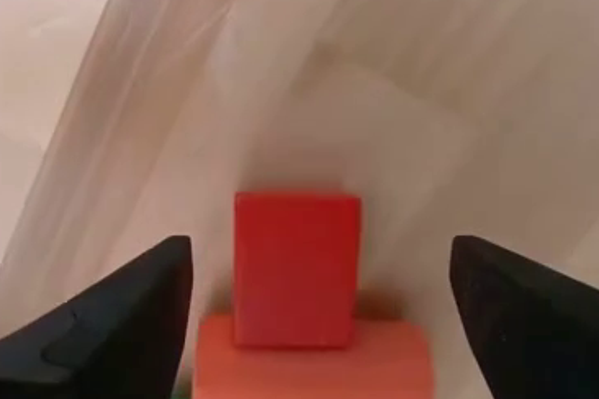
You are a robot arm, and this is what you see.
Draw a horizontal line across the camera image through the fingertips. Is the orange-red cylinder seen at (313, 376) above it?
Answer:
No.
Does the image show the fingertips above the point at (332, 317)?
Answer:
Yes.
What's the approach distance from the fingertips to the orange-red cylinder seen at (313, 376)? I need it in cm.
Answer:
0.6 centimeters.
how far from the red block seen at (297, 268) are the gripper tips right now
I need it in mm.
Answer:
12 millimeters.
